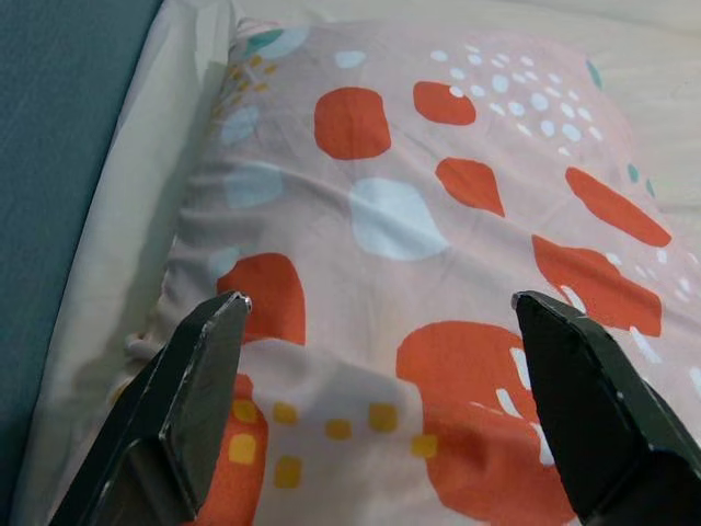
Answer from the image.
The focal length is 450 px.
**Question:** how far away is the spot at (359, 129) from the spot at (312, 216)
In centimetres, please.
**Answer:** 7.8 cm

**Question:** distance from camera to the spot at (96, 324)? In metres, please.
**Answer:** 0.310 m

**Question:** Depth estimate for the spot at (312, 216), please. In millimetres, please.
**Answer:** 221 mm

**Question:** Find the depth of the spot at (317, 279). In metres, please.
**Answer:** 0.197 m

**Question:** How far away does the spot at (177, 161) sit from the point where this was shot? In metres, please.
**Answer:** 0.427 m

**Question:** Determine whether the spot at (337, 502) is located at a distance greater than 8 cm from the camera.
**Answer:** Yep

